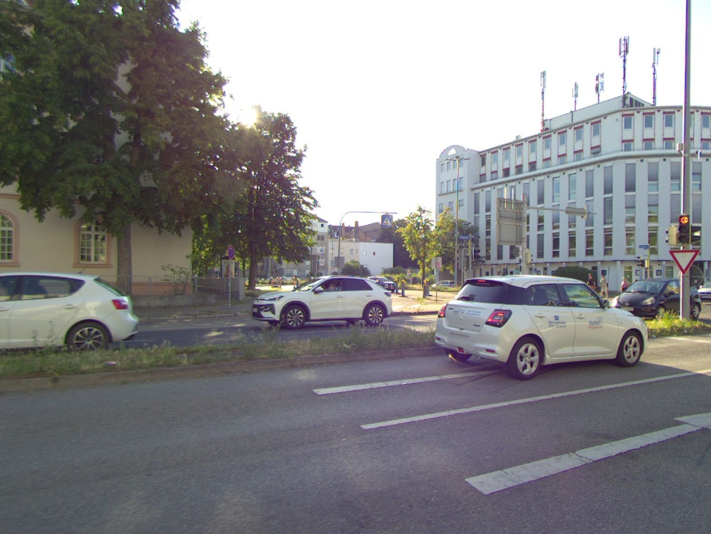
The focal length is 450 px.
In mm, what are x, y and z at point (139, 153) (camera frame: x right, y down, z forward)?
(-9977, -5061, 21944)

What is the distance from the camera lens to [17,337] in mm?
7597

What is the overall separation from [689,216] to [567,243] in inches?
633

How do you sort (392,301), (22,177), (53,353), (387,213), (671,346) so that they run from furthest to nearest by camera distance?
(387,213)
(22,177)
(392,301)
(671,346)
(53,353)

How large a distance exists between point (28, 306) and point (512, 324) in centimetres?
760

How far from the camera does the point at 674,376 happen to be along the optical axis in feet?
20.7

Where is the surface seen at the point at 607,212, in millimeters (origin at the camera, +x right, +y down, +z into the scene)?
(30607, -6387, 52603)

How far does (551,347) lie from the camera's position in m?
6.67

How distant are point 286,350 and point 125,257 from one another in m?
16.4

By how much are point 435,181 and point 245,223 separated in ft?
152

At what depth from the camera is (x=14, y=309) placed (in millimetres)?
7599

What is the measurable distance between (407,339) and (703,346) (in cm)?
637

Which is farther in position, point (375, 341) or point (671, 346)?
point (671, 346)

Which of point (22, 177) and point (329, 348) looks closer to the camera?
point (329, 348)

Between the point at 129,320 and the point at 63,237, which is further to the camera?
the point at 63,237

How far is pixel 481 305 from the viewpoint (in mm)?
6558

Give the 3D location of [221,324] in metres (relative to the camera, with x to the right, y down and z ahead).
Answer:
(-3.94, 1.65, 13.79)

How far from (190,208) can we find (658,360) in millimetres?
17947

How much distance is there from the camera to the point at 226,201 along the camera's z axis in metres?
20.4

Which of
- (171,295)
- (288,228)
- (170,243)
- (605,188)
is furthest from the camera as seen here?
(605,188)

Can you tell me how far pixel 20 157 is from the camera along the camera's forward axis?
53.8ft

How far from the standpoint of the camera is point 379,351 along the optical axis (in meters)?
7.92

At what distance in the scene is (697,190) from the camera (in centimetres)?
4964
